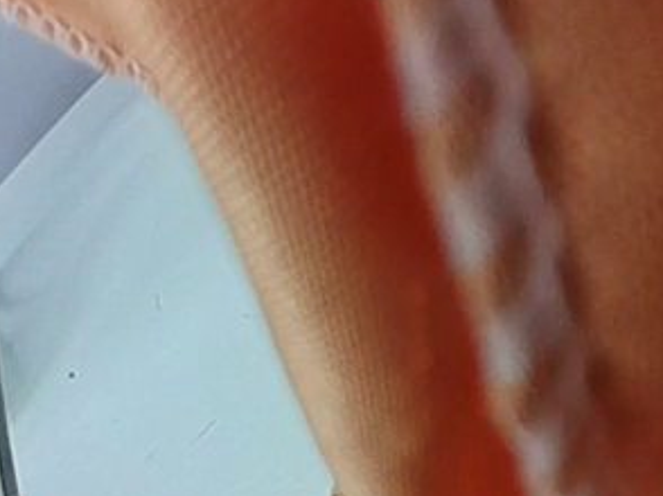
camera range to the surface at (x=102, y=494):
23.2cm
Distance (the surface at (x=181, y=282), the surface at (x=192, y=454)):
6.8cm
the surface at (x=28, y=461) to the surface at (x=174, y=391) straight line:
7.7cm
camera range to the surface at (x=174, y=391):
23.7cm
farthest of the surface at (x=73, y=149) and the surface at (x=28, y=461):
The surface at (x=73, y=149)
